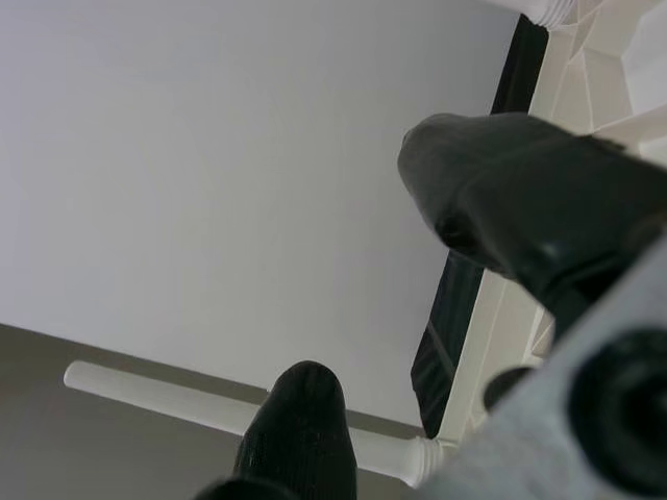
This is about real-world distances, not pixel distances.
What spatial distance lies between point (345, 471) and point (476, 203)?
62mm

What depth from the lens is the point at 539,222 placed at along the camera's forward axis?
0.071 metres

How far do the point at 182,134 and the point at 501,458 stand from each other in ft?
1.850

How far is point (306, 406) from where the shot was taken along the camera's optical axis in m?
0.100

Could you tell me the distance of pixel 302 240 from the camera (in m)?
0.601

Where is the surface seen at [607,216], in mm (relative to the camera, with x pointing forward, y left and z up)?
(60, -39, 5)

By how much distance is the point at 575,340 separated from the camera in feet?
0.197

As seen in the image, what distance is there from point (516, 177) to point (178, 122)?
0.546 m

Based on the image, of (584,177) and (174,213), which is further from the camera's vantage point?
(174,213)

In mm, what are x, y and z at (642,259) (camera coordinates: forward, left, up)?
(54, -39, -1)

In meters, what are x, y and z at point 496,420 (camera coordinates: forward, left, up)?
(0.078, -0.029, -0.032)

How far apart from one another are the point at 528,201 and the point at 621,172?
15mm

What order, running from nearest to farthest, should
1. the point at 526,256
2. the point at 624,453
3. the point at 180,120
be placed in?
the point at 624,453 < the point at 526,256 < the point at 180,120

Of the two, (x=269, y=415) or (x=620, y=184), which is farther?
(x=269, y=415)

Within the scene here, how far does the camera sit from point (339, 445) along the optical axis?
9.2cm

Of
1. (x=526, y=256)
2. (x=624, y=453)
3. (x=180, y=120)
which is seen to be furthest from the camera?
(x=180, y=120)

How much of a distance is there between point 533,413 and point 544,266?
0.91 inches

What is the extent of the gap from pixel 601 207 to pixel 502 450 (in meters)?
0.043

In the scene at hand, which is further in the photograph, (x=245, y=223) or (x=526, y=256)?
(x=245, y=223)

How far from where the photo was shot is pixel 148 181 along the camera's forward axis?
1.887ft

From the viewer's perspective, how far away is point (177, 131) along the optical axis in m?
0.553

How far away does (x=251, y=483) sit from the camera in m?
0.079

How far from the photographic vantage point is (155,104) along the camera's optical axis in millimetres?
543
